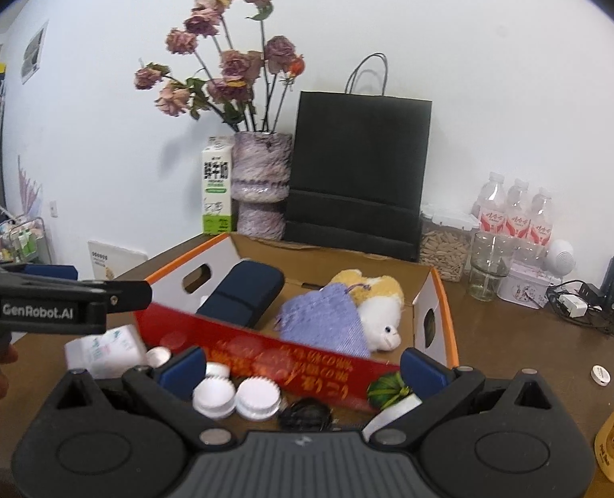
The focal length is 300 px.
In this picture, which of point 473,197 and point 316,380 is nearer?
point 316,380

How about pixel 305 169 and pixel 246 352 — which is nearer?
pixel 246 352

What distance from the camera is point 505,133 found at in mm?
489

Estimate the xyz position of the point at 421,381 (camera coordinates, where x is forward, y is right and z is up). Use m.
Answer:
(0.105, 0.047, -0.052)

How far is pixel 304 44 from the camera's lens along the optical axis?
567 millimetres

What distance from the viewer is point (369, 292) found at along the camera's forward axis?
0.36m

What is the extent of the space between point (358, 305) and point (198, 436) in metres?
0.32

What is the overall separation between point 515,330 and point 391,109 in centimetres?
42.2

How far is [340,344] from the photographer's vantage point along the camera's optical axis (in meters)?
0.28

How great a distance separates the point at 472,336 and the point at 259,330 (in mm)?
295

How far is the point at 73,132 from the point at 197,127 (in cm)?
74.8

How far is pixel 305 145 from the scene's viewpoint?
0.55m

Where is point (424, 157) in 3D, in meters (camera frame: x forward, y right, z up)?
(0.465, 0.198, 0.160)

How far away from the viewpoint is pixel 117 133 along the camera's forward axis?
32.76 inches

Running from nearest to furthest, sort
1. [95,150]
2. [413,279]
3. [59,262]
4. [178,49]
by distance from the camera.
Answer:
[413,279] < [178,49] < [95,150] < [59,262]

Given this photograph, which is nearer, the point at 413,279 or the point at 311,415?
the point at 311,415

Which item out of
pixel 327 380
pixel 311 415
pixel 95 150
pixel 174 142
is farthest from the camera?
pixel 95 150

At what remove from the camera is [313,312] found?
1.117ft

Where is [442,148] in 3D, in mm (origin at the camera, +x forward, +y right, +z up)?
(553, 281, 216)

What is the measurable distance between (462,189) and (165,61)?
880 mm

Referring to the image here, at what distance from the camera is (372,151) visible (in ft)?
1.66

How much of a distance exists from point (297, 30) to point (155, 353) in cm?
70.1

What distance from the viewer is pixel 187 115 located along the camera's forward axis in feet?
2.39
